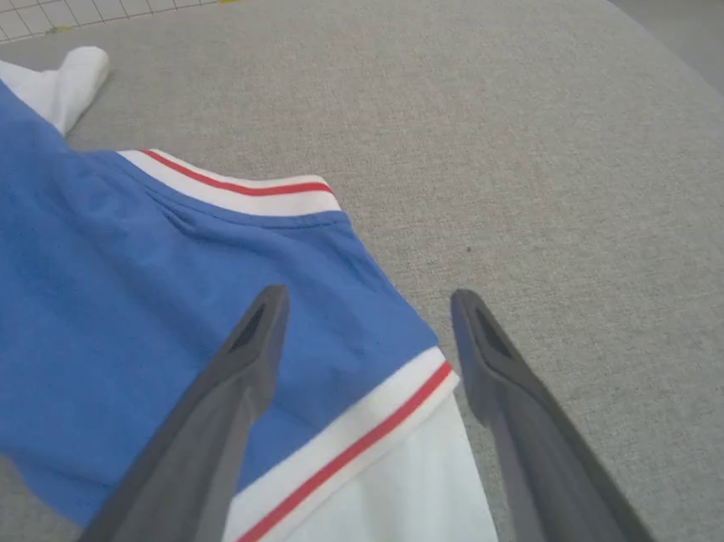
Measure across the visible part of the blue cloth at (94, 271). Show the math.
True size ≈ 13.0 cm
Edges: (13, 460), (138, 170)
Size in the image = √((138 − 13)² + (460 − 170)²) = 316 px
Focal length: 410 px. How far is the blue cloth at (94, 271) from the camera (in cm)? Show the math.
Depth = focal length × true size / size in the image = 410 × 13.0 / 316 = 16.9 cm
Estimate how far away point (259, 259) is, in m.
0.184
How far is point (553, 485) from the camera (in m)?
0.061
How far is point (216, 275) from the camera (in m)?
0.175
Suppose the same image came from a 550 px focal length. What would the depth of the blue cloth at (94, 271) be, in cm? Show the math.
Depth = focal length × true size / size in the image = 550 × 13.0 / 316 = 22.6 cm
